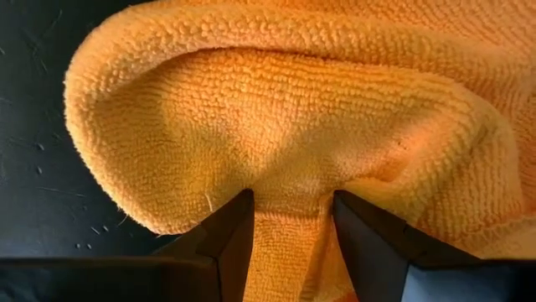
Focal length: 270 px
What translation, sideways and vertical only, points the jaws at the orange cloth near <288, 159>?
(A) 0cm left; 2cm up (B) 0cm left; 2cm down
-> A
